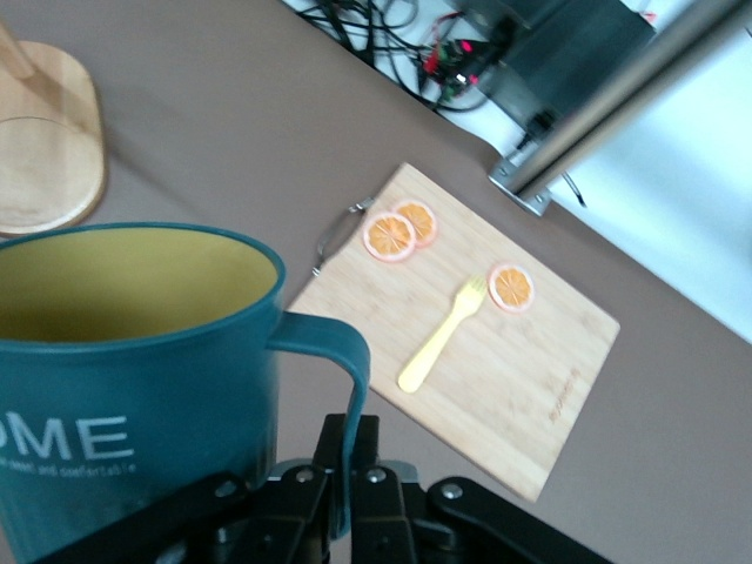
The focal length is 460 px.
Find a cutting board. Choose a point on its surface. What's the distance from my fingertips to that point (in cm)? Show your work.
Where the fingertips would meet: at (351, 459), depth ~ 16.4 cm
Cutting board: at (505, 390), depth ~ 50.0 cm
Forward = object depth - fingertip depth = 50.0 - 16.4 = 33.6 cm
Right of the fingertips ~ 14.9 cm
Down from the fingertips ~ 5.2 cm
Straight-line distance = sqrt(forward**2 + right**2 + down**2) = sqrt(33.6**2 + 14.9**2 + 5.2**2) = 37.1 cm
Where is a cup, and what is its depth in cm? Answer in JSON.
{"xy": [100, 440], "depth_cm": 9.3}
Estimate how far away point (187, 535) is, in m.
0.10
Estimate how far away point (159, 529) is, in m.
0.10
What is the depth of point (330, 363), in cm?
48.1
